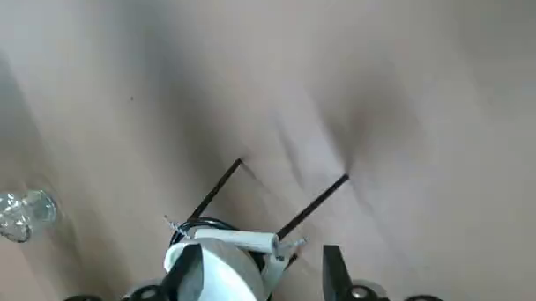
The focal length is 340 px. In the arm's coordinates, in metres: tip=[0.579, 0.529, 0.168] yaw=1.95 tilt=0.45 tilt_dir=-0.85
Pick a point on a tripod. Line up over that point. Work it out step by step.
Tripod: at (307, 210)
Spot straight below the gripper: (350, 157)
Gap right in the picture ≈ -0.023 m
Gap up in the picture ≈ -0.036 m
Picture right, in the arm's axes = (cos(yaw), sin(yaw)) = (cos(1.95), sin(1.95)) = (-0.370, 0.929)
Picture up, in the arm's axes = (-sin(yaw), cos(yaw)) = (-0.929, -0.370)
Move = gap right * picture right + gap up * picture up = -0.023 * (-0.370, 0.929) + (-0.036) * (-0.929, -0.370) = (0.042, -0.008) m
Target = tip + move = (0.579, 0.529) + (0.042, -0.008) = (0.621, 0.521) m
Distance to move = sqrt(0.042^2 + (-0.008)^2) = 0.043 m
Lined up to begin with (within 0.02 m)? 0.043 >= 0.02, so no
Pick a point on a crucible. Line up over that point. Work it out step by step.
Crucible: at (222, 278)
Spot straight below the gripper: (350, 157)
Gap right in the picture ≈ -0.028 m
Gap up in the picture ≈ -0.023 m
Picture right, in the arm's axes = (cos(yaw), sin(yaw)) = (cos(1.95), sin(1.95)) = (-0.370, 0.929)
Picture up, in the arm's axes = (-sin(yaw), cos(yaw)) = (-0.929, -0.370)
Move = gap right * picture right + gap up * picture up = -0.028 * (-0.370, 0.929) + (-0.023) * (-0.929, -0.370) = (0.032, -0.018) m
Target = tip + move = (0.579, 0.529) + (0.032, -0.018) = (0.611, 0.511) m
Distance to move = sqrt(0.032^2 + (-0.018)^2) = 0.037 m
Lined up to begin with (within 0.02 m)? 0.037 >= 0.02, so no
